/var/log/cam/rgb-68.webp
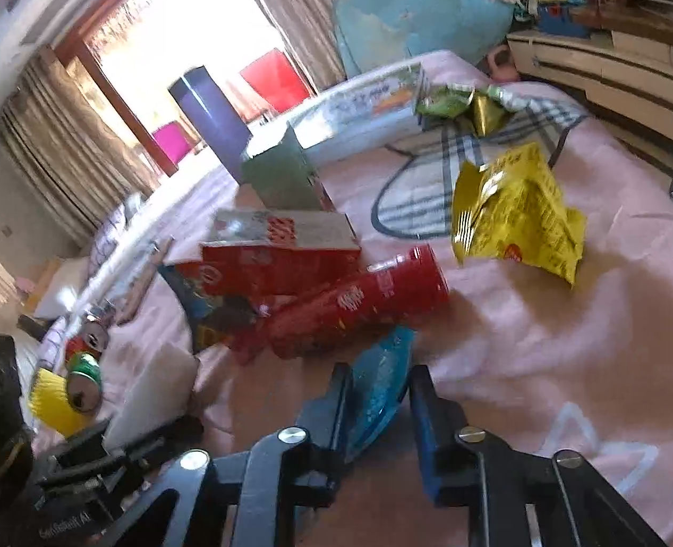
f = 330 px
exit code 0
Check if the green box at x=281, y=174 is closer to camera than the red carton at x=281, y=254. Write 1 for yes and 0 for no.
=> 0
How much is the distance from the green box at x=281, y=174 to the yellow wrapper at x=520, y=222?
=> approx. 0.141 metres
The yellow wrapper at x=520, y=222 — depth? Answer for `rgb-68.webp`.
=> approx. 0.120 metres
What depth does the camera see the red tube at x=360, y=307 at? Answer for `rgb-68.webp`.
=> approx. 0.140 metres
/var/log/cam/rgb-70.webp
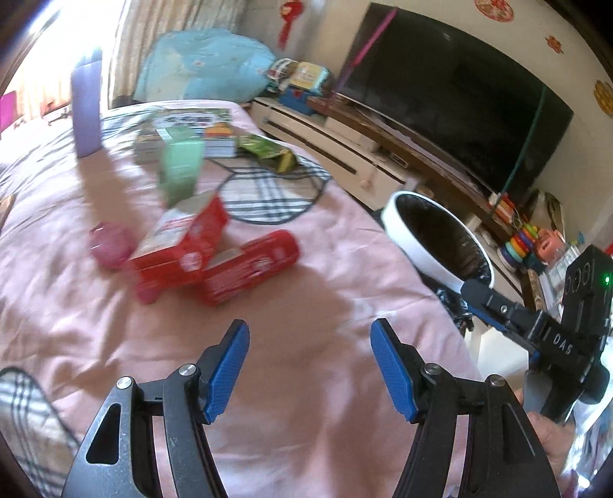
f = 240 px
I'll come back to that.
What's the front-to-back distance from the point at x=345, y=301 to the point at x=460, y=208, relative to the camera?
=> approx. 0.749 metres
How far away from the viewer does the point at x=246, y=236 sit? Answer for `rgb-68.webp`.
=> approx. 0.162 metres
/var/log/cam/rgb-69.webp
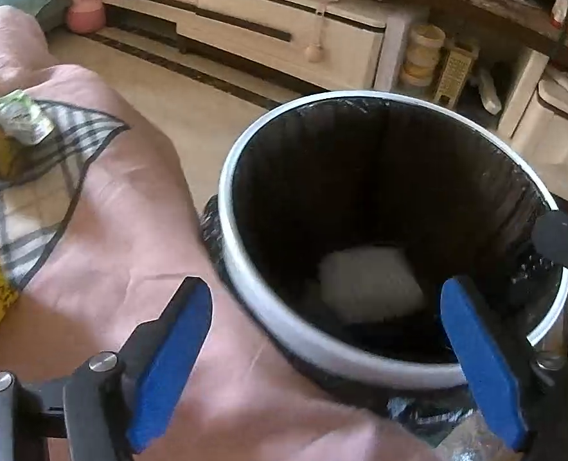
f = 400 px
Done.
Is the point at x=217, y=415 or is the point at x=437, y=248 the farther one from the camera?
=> the point at x=437, y=248
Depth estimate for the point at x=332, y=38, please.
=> approx. 0.853 metres
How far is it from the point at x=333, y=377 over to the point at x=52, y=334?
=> approx. 0.121 metres
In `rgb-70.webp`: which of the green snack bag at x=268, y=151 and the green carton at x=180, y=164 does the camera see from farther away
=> the green snack bag
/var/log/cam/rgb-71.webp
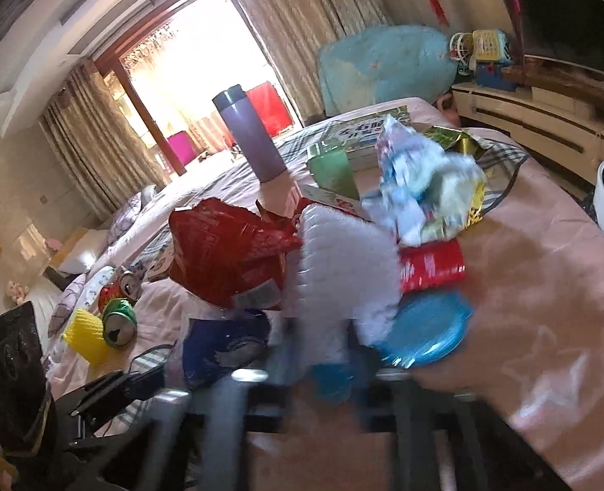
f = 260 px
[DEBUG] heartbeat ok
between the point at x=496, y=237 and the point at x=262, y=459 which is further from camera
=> the point at x=496, y=237
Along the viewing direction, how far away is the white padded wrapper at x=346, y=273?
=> approx. 0.116 metres
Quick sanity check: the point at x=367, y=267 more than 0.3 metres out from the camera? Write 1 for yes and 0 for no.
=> 0
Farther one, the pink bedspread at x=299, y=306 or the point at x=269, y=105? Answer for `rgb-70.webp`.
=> the point at x=269, y=105
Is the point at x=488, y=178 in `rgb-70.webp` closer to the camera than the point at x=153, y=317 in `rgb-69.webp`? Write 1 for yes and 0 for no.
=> 0
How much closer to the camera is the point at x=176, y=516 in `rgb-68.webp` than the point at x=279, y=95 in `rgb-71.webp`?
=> 2.777 metres
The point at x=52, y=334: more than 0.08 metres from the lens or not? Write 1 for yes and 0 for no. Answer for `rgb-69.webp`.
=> 1
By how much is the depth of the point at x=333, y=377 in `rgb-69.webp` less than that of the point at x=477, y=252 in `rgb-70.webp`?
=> 0.168 metres
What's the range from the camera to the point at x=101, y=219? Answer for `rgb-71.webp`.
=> approx. 2.233 metres
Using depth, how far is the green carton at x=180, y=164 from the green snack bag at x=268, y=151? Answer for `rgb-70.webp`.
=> approx. 0.155 metres
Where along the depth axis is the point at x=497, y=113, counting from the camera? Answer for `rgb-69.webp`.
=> approx. 0.886 metres
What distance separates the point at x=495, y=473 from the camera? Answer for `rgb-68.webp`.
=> approx. 0.057 metres
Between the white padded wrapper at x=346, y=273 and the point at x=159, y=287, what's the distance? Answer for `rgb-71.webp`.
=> approx. 0.303 metres
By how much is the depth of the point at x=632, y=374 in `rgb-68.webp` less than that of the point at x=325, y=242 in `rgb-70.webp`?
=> 0.171 metres
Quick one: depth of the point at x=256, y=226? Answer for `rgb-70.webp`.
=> approx. 0.230 metres
